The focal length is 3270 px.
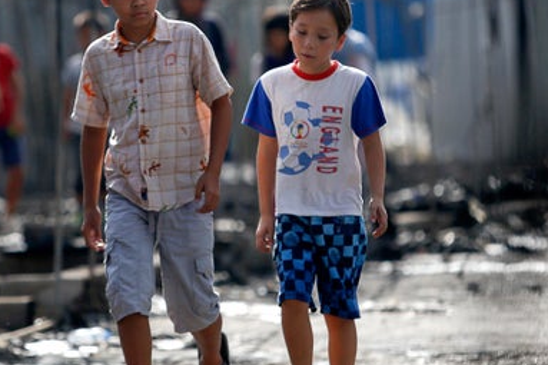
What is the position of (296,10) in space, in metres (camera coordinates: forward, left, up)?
(10.49, -0.07, 0.55)

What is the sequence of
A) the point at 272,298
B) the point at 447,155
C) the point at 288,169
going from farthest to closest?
1. the point at 447,155
2. the point at 272,298
3. the point at 288,169

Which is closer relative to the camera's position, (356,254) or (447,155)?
(356,254)

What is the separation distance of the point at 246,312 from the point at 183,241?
6.84 metres

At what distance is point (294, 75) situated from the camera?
34.8ft

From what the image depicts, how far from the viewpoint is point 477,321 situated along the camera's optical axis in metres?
15.8

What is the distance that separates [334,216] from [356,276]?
249mm

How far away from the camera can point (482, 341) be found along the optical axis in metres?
14.3

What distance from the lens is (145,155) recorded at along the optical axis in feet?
35.1

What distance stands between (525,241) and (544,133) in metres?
17.1

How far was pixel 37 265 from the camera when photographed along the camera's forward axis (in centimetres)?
2006

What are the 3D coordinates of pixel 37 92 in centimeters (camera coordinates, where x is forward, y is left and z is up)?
(3751, 271, 104)

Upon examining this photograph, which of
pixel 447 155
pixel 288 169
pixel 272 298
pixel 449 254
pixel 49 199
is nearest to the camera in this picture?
pixel 288 169

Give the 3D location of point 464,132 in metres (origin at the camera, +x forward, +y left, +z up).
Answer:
(41.08, -2.39, 0.63)

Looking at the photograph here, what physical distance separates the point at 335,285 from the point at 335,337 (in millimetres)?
177

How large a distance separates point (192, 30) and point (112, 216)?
681 millimetres

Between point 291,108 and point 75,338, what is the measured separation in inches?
211

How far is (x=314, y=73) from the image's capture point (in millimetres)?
10586

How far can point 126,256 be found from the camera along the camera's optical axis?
1061cm

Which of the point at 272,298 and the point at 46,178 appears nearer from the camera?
the point at 272,298

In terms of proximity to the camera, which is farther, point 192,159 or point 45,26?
point 45,26

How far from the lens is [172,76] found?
35.3 ft

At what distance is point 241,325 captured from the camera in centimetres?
1653
